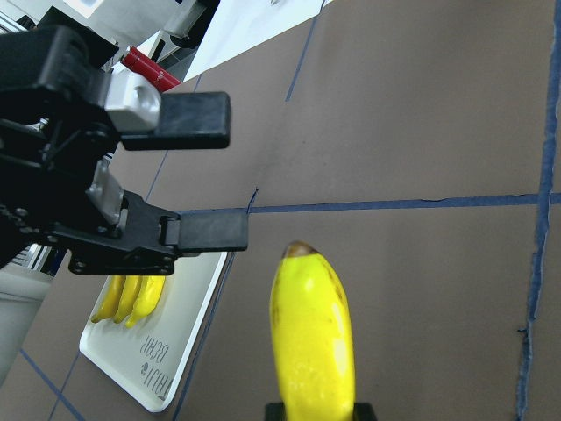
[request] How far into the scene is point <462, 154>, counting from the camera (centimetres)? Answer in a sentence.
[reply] Point <462, 154> lies at roughly 41.0 cm from the camera.
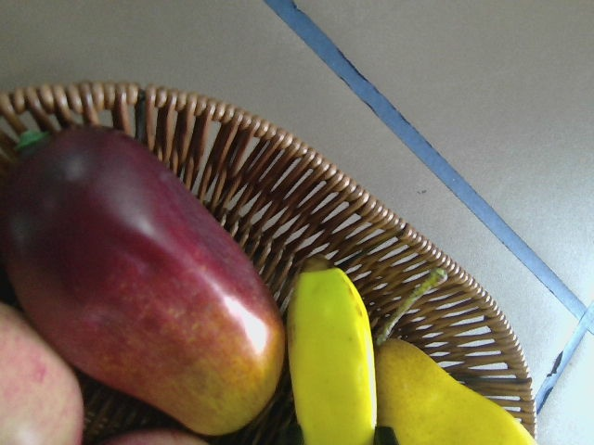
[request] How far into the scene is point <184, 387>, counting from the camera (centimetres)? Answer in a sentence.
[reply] Point <184, 387> lies at roughly 13.2 cm from the camera.
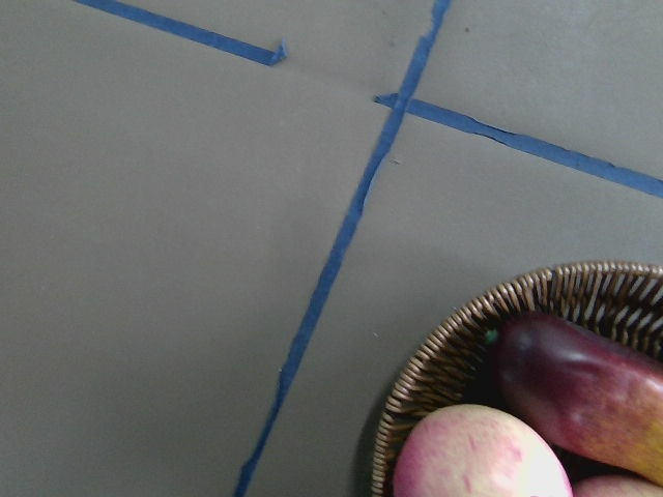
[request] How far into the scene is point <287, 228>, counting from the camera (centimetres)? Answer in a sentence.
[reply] Point <287, 228> lies at roughly 31.7 cm from the camera.
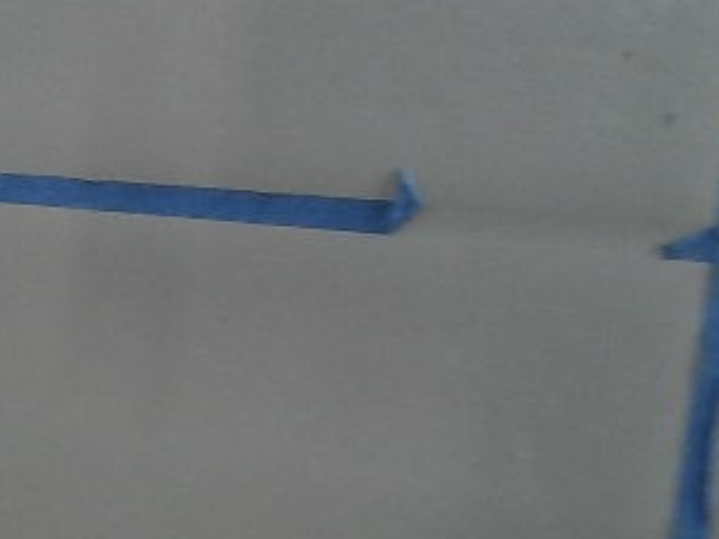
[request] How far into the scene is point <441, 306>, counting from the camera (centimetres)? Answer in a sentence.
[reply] Point <441, 306> lies at roughly 33.1 cm from the camera.
